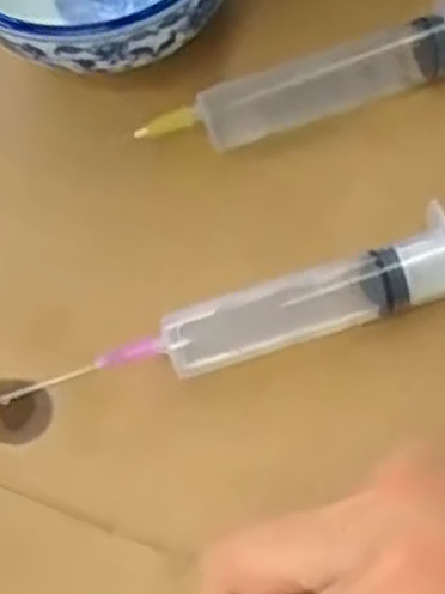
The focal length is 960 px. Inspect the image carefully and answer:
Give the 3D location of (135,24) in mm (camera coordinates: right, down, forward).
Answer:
(-26, -83, 299)

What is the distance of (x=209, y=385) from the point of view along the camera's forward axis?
0.975 ft

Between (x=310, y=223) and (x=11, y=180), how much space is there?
0.350ft

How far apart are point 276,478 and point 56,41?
0.489ft

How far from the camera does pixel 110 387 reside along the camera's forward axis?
303 mm

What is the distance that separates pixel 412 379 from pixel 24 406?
12.1 centimetres

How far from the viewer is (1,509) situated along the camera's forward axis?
29.0 cm

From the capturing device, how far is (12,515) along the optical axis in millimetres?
289

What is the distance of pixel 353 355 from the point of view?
11.52 inches

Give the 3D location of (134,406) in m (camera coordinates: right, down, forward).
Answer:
(-0.027, 0.034, 0.299)

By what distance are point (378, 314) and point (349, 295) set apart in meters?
0.011

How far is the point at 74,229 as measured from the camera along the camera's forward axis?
0.327 m

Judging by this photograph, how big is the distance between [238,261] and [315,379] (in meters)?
0.048

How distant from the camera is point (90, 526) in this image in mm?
284

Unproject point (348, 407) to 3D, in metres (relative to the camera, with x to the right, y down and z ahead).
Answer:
(0.038, 0.033, 0.285)

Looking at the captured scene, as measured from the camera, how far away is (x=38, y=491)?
291mm

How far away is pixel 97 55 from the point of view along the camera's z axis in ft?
1.010
